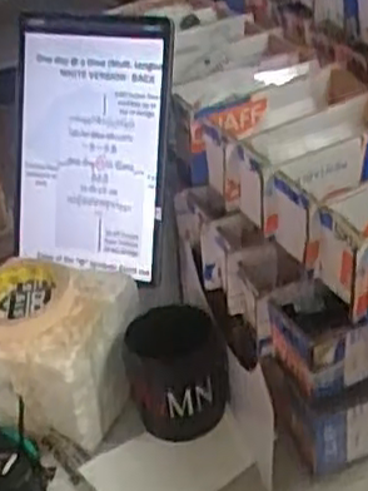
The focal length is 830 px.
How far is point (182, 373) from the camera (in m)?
0.706
